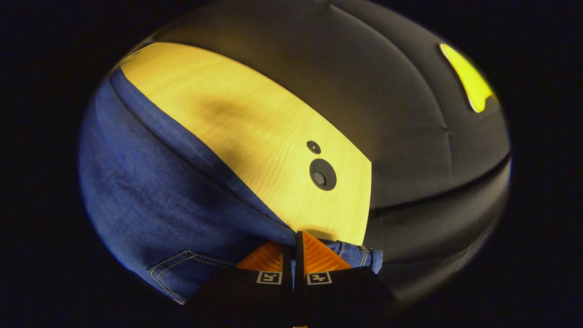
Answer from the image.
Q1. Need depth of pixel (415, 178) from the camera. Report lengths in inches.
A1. 10.8 in or so.

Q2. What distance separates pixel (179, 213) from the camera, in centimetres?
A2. It's 8.9 cm away.

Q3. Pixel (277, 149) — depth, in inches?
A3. 7.4 in or so.

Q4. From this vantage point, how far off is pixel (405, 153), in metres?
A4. About 0.246 m from the camera.

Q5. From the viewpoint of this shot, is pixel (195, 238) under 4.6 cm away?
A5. no

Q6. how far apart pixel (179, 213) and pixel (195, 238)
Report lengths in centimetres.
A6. Around 2.7 cm.

